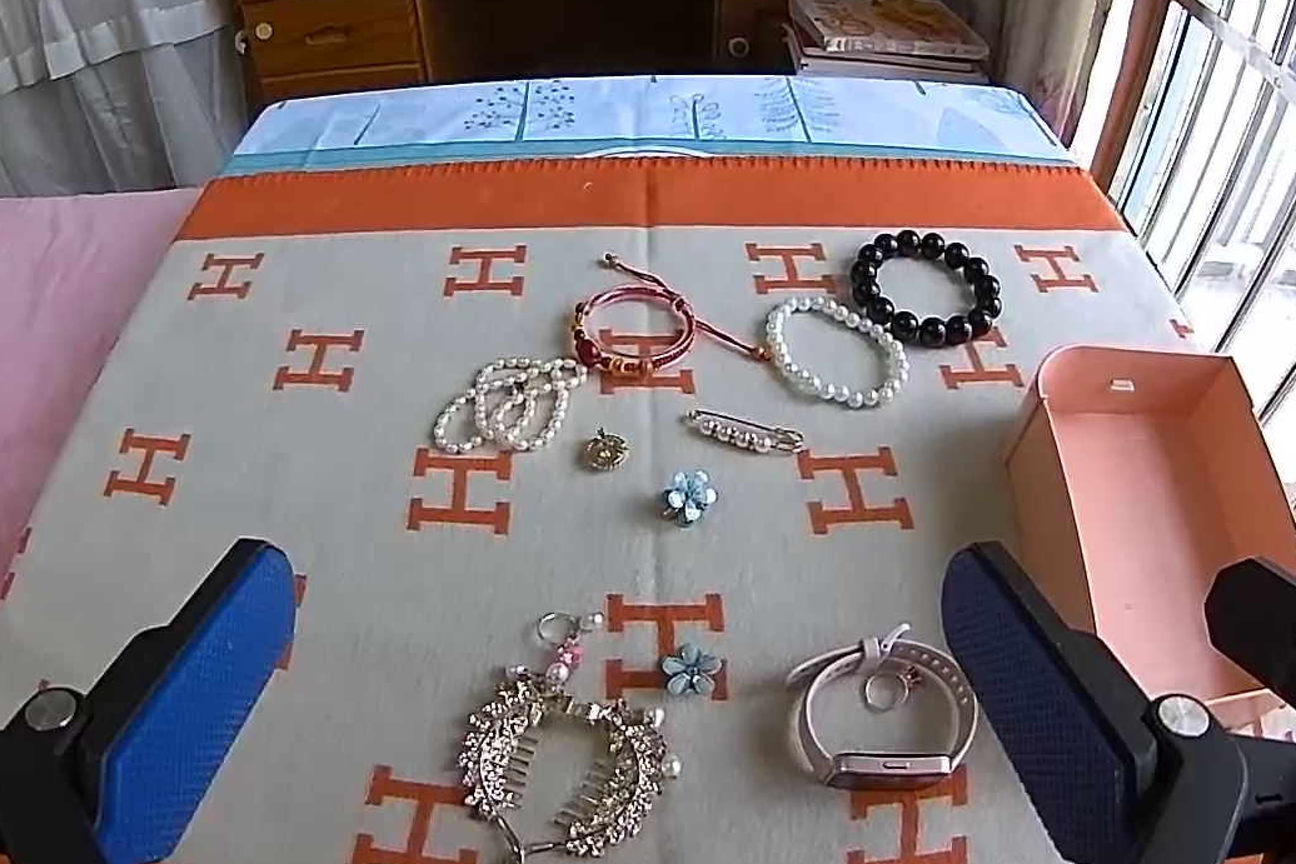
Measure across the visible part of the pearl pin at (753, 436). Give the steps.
Real size ≈ 5.6 cm
Edges: (683, 420), (802, 448)
Apparent size = √((802 − 683)² + (448 − 420)²) = 122 px
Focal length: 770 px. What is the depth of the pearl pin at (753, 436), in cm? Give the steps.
Depth = focal length × real size / apparent size = 770 × 5.6 / 122 = 35.3 cm
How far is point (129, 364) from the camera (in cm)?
39.5
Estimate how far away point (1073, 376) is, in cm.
31.9
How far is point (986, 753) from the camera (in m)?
0.231
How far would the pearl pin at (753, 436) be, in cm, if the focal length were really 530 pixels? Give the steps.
Depth = focal length × real size / apparent size = 530 × 5.6 / 122 = 24.3 cm
